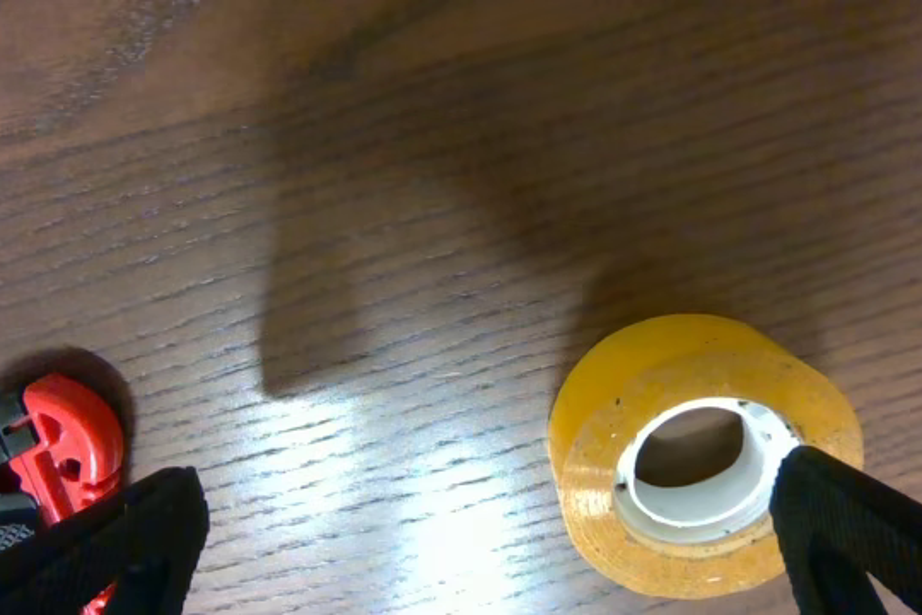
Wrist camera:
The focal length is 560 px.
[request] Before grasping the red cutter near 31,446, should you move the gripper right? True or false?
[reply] false
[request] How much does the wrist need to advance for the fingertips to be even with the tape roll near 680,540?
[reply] Around 0.9 centimetres to go.
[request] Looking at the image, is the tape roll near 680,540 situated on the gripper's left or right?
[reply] Confirmed: right.
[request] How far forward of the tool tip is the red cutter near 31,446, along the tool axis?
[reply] It's 1.7 centimetres.
